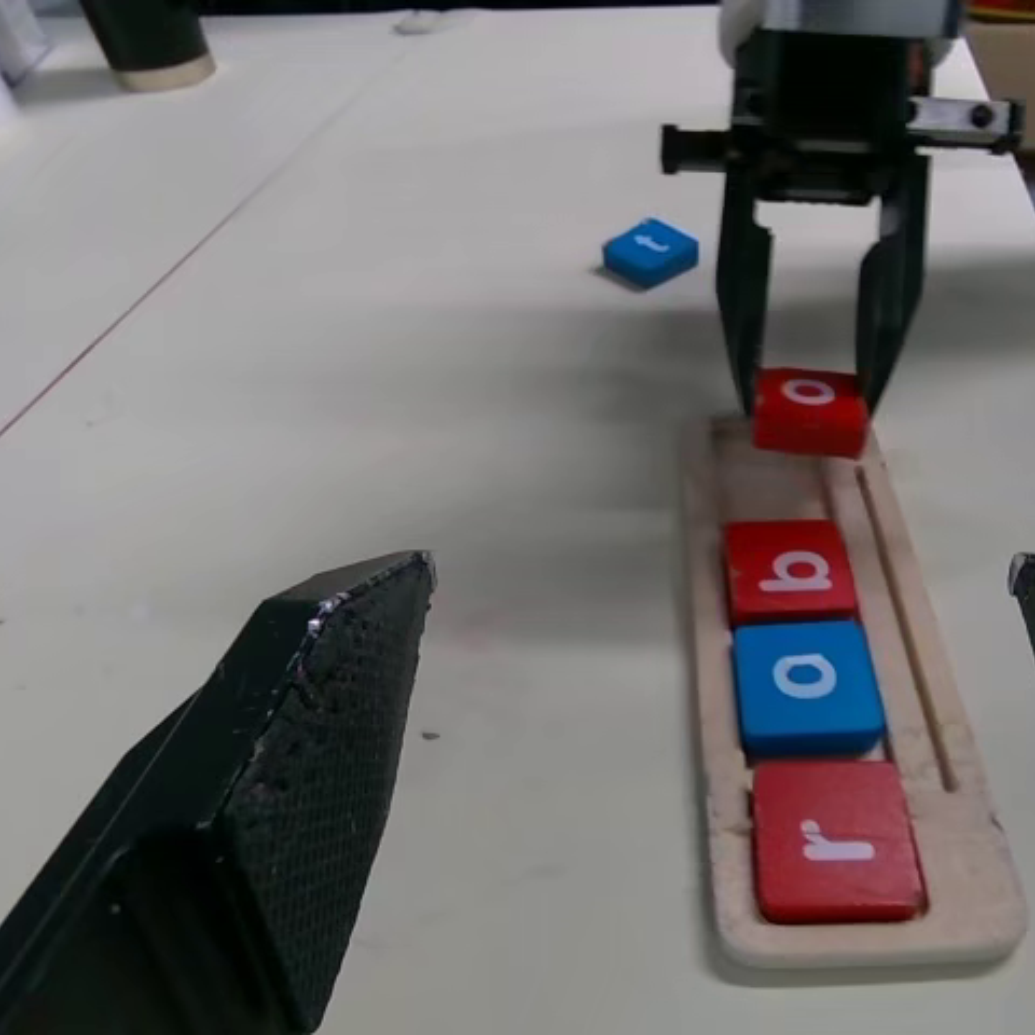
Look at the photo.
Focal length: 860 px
<question>Which vertical edge of the frame is the closest one to the blue block at (803, 678), right or left?</question>
<answer>right</answer>
<question>Suppose the gripper picks items starting from the bottom of the frame and working up. Which of the red block at (835, 861) or the blue block at (803, 678) does it pick first?</question>
<answer>the red block</answer>
